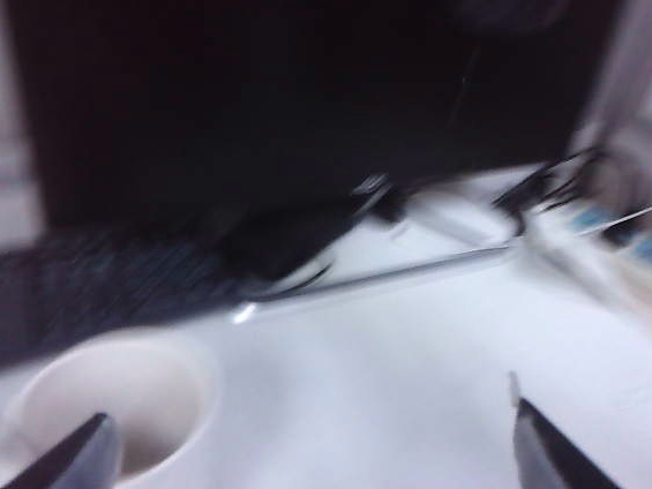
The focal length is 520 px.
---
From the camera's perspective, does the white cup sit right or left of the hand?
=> Left
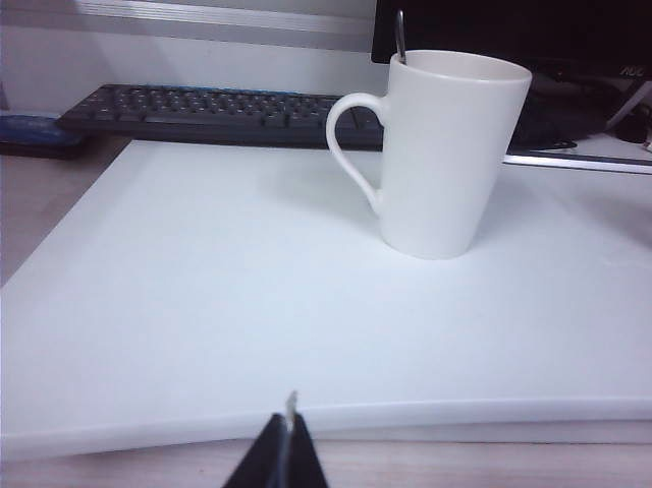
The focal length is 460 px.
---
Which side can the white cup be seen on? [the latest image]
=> Right
